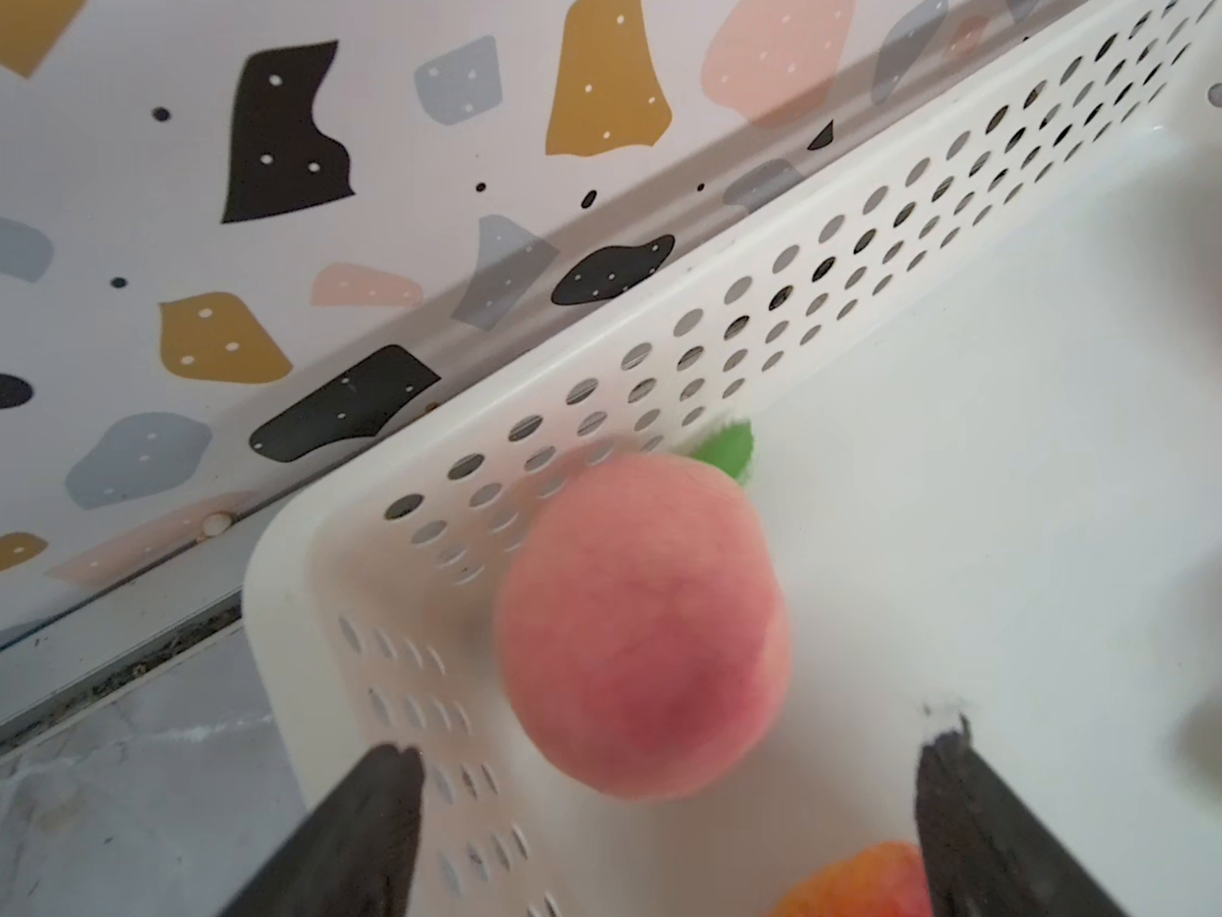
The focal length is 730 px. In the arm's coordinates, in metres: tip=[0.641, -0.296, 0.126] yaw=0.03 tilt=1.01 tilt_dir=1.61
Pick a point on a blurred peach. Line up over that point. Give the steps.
Blurred peach: pixel (645, 622)
Spot straight below the gripper: (677, 793)
Offset right in the picture: about -0.005 m
Offset up in the picture: about 0.026 m
Picture right, in the arm's axes = (cos(yaw), sin(yaw)) = (cos(0.03), sin(0.03)) = (1.000, 0.030)
Picture up, in the arm's axes = (-sin(yaw), cos(yaw)) = (-0.030, 1.000)
Move = offset right * picture right + offset up * picture up = -0.005 * (1.000, 0.030) + 0.026 * (-0.030, 1.000) = (-0.006, 0.026) m
Goal = tip + move = (0.641, -0.296) + (-0.006, 0.026) = (0.635, -0.270) m
Length of the move = sqrt((-0.006)^2 + 0.026^2) = 0.027 m
Already lined up (within 0.02 m)? 0.027 >= 0.02, so no
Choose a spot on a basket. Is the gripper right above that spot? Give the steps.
Basket: pixel (881, 219)
Spot straight below the gripper: (677, 793)
Offset right in the picture: about 0.057 m
Offset up in the picture: about 0.125 m
Picture right, in the arm's axes = (cos(yaw), sin(yaw)) = (cos(0.03), sin(0.03)) = (1.000, 0.030)
Picture up, in the arm's axes = (-sin(yaw), cos(yaw)) = (-0.030, 1.000)
Move = offset right * picture right + offset up * picture up = 0.057 * (1.000, 0.030) + 0.125 * (-0.030, 1.000) = (0.053, 0.127) m
Goal = tip + move = (0.641, -0.296) + (0.053, 0.127) = (0.694, -0.169) m
Length of the move = sqrt(0.053^2 + 0.127^2) = 0.138 m
Lined up (within 0.02 m)? 0.138 >= 0.02, so no
